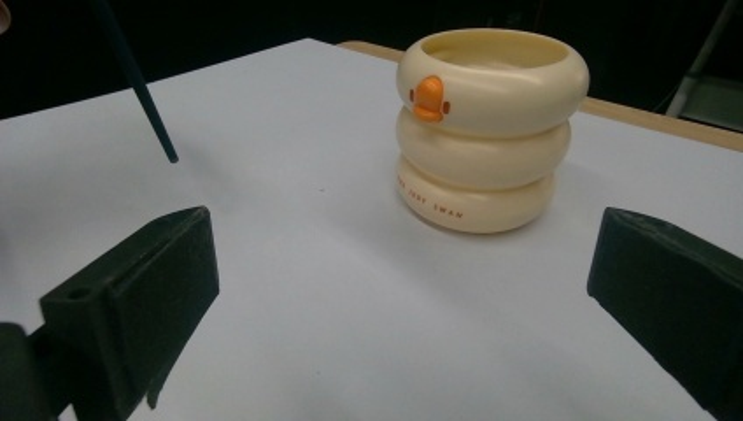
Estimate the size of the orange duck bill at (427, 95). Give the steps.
Real size ~ 2.1 cm
Edge pixels: (423, 80), (436, 122)
Size in the image = sqrt((436 - 423)**2 + (122 - 80)**2) = 44 px
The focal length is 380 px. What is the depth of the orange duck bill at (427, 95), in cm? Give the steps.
Depth = focal length * real size / size in the image = 380 * 2.1 / 44 = 18.1 cm
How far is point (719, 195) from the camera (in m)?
0.261
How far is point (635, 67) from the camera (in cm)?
139.4
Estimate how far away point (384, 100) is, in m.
0.403
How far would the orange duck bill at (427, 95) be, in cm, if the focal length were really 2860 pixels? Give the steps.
Depth = focal length * real size / size in the image = 2860 * 2.1 / 44 = 136.5 cm
